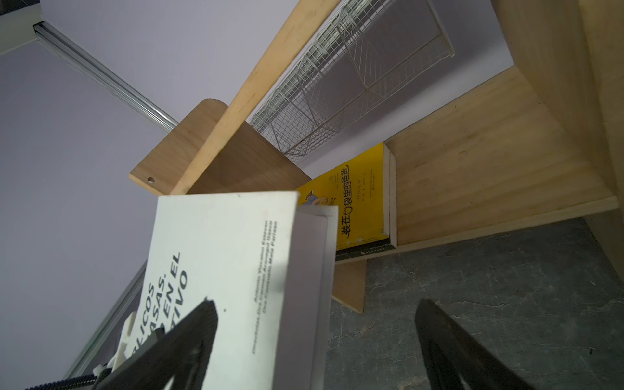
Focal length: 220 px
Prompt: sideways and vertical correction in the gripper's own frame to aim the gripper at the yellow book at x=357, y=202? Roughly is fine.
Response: To center the yellow book at x=357, y=202 on the tool axis, the gripper moves 6 cm right and 6 cm down.

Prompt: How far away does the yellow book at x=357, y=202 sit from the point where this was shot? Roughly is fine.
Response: The depth at the yellow book at x=357, y=202 is 30 cm.

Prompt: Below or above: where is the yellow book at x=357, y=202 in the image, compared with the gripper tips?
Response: In the image, the yellow book at x=357, y=202 is above the gripper tips.

